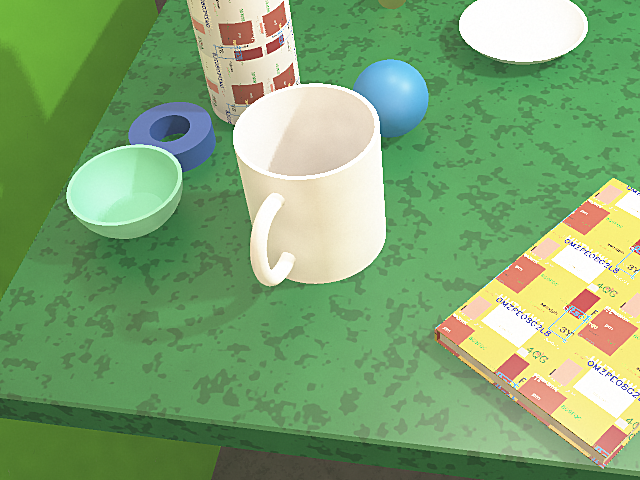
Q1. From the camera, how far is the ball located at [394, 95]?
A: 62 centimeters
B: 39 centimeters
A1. A

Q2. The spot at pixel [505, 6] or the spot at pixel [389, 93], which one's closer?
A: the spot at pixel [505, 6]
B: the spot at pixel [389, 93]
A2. B

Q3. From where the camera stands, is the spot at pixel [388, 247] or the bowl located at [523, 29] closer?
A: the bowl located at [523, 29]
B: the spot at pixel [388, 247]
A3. B

